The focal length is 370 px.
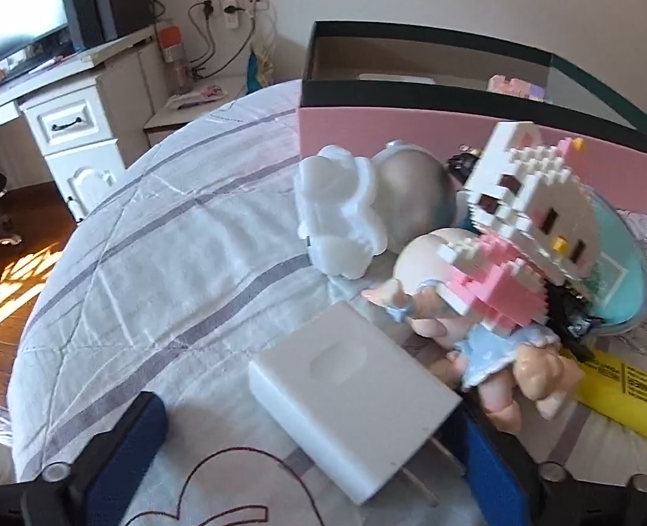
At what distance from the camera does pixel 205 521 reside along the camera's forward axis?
0.261 ft

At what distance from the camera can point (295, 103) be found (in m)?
0.287

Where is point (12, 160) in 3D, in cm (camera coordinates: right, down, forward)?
(-170.0, -62.2, 144.3)

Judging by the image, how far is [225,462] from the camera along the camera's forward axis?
0.094 metres

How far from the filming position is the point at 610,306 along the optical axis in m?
0.096

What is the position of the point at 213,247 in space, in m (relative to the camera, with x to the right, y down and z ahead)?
(-0.049, -0.007, 0.159)

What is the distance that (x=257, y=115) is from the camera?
0.880 feet

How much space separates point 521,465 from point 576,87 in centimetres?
39.6

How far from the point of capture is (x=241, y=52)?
1.165 meters

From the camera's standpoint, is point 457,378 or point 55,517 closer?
point 55,517

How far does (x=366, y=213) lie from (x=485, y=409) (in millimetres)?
75

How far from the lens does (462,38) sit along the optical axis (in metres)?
0.326

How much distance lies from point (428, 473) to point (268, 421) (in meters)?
0.051

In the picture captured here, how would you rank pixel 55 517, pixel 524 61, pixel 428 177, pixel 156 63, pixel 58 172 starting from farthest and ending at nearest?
pixel 156 63, pixel 58 172, pixel 524 61, pixel 428 177, pixel 55 517

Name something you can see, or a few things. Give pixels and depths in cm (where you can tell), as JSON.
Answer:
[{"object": "white toy", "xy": [340, 211], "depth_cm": 13.2}, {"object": "pink box", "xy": [483, 139]}, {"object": "monitor", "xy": [23, 14]}, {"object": "white charger plug", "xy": [355, 399], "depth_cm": 9.1}, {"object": "yellow highlighter", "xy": [644, 399]}, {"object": "doll", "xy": [495, 342], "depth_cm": 9.1}]

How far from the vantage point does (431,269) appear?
4.10 inches

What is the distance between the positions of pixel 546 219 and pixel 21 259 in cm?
181.0

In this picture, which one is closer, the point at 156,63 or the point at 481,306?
the point at 481,306
